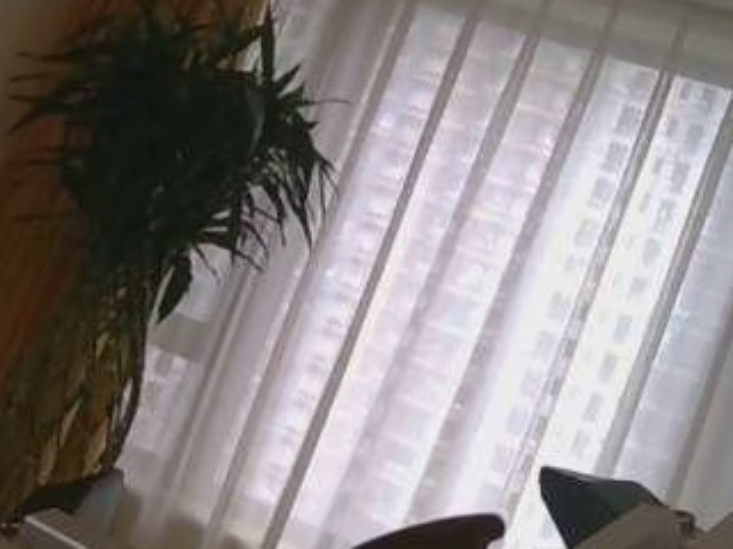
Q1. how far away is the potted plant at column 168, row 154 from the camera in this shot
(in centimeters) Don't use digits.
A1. One hundred eighty-nine centimetres.

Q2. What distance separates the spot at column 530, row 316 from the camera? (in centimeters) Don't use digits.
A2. Two hundred fifty-four centimetres.

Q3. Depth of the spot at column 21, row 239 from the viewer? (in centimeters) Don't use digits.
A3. Two hundred sixty-three centimetres.

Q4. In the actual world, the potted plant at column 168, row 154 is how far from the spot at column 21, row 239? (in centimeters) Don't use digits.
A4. Ninety-seven centimetres.

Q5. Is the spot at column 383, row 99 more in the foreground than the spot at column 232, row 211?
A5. No.

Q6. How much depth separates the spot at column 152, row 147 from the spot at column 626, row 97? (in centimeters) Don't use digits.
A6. Seventy centimetres.

